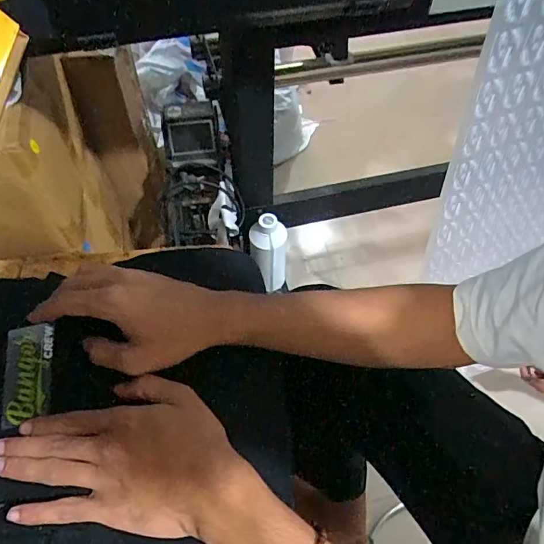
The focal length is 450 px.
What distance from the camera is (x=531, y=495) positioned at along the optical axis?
1.714 ft

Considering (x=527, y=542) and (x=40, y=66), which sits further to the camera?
(x=40, y=66)

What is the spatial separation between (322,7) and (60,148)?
482 millimetres

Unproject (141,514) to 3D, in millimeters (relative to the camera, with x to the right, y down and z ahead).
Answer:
(-90, 167, 307)

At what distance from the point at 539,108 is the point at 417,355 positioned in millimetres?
545

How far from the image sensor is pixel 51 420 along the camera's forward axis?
0.35m

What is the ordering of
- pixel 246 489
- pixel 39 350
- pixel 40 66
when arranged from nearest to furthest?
pixel 246 489 → pixel 39 350 → pixel 40 66

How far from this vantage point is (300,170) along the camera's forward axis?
165.4cm

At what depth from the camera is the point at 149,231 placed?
123.4cm

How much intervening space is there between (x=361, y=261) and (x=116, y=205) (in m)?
0.71

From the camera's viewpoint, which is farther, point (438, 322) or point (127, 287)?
point (438, 322)

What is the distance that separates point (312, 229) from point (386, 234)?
0.751 feet

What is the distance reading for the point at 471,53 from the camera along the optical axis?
1062mm

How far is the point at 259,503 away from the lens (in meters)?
0.30

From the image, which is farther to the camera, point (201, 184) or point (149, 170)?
point (149, 170)

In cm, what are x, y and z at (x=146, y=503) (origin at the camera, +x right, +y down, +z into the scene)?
(-8.6, 15.9, 30.7)

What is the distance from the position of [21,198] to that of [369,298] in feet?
1.74

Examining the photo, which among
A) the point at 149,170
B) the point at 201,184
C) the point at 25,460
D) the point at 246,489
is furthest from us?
the point at 149,170

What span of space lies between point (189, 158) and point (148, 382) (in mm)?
701

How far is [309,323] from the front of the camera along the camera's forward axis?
15.34 inches

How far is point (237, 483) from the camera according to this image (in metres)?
0.30

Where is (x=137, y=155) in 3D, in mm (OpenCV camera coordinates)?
(-321, -277, 1094)

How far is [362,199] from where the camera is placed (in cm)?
108.5
